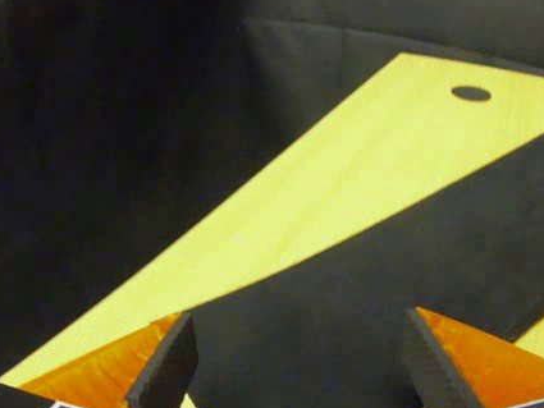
Operator: depth from camera for the spot at pixel (164, 273)
A. 126 millimetres
B. 257 millimetres
Robot: B
Operator: depth from camera for the desk seen at (365, 152)
A. 692 millimetres
B. 351 millimetres
C. 1366 millimetres
Robot: B
Operator: depth from camera for the spot at pixel (465, 283)
A. 460 millimetres
B. 221 millimetres
Robot: B
Operator: depth from camera for the spot at pixel (306, 149)
A. 367 millimetres
B. 1435 millimetres
C. 186 millimetres
D. 726 millimetres
Robot: A
